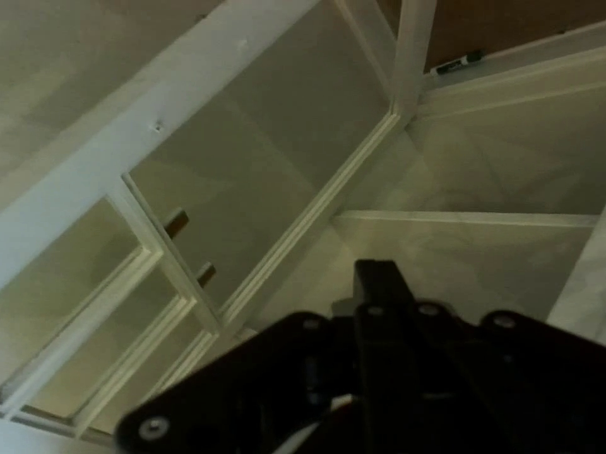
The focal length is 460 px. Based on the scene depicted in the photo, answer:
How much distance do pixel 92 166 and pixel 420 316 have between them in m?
0.31

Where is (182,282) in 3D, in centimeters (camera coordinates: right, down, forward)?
(-14.5, 6.8, 55.7)

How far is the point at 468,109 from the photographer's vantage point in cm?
80.8

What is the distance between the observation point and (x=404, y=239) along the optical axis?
762mm

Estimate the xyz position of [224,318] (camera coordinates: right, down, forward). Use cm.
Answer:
(-13.1, 15.3, 76.7)

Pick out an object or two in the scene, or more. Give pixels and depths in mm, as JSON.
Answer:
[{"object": "shelf", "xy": [469, 218], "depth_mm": 630}, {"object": "paned door", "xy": [122, 142], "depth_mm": 373}, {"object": "marker", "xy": [456, 65], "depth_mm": 914}]

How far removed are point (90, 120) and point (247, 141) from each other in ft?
1.58

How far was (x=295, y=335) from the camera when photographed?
11.5cm

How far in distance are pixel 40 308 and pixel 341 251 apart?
54.6 cm

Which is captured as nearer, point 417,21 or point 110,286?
point 110,286

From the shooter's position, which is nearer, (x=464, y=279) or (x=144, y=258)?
(x=144, y=258)

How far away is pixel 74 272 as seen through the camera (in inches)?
26.27

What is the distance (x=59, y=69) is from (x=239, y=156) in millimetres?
305

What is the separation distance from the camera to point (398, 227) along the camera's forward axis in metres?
0.75

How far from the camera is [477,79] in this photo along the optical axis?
2.740 ft

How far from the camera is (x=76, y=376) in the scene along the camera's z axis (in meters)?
0.67

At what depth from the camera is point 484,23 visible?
83.4 cm

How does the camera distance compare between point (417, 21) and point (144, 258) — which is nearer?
point (144, 258)
